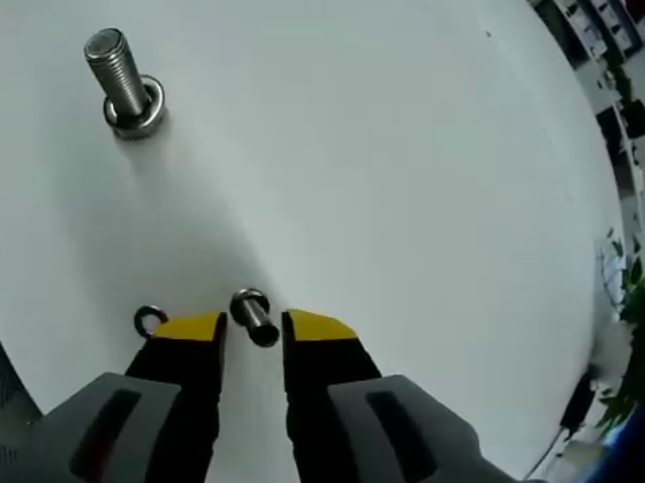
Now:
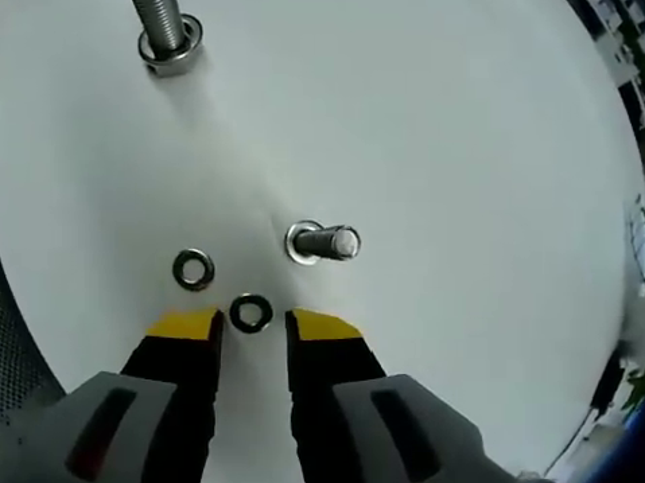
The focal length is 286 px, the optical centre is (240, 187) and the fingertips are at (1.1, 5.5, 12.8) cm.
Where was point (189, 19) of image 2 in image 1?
[153, 82]
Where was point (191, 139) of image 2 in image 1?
[158, 203]
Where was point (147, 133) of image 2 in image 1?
[112, 194]
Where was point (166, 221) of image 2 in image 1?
[131, 271]
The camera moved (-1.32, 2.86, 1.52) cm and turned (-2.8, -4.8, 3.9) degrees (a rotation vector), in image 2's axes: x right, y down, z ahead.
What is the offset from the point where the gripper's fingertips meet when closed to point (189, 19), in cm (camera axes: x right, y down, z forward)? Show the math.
Match in image 1: (153, 82)
Lens distortion: too large to triangulate
Estimated depth ≈ 13.7 cm
Right of the camera ≈ -2.9 cm
Down from the camera ≈ -9.3 cm
From the fingertips = (right, down, depth) - fingertips = (-2.9, -9.3, 13.7) - (1.1, 5.5, 12.8) = (-4.0, -14.8, 0.9) cm
Between the fingers? no
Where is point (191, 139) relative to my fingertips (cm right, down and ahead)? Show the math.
Match in image 1: (158, 203)
Lens distortion: small
Corrected for the turn = (158, 203) rotated by (2.8, 4.8, -3.9) degrees = (184, 193)
Disparity in y = 193 - 139 = 54 px
Pixels from centre = 193 - 187 = 6 px
Depth = (focal length · move down - pixels from centre · move ahead) / disparity = (286 · 2.86 - 6 · 1.52) / 54 = (817.96 - 9.12) / 54 = 808.84 / 54 = 15.0 cm
Right of the camera = (x - centre x) · depth / focal length = (191 - 240) · 15.0 / 286 = -2.6 cm
Down from the camera = (y - centre y) · depth / focal length = (139 - 187) · 15.0 / 286 = -2.5 cm
From the fingertips = (right, down, depth) - fingertips = (-2.6, -2.5, 15.0) - (1.1, 5.5, 12.8) = (-3.7, -8.0, 2.2) cm
Between the fingers? no
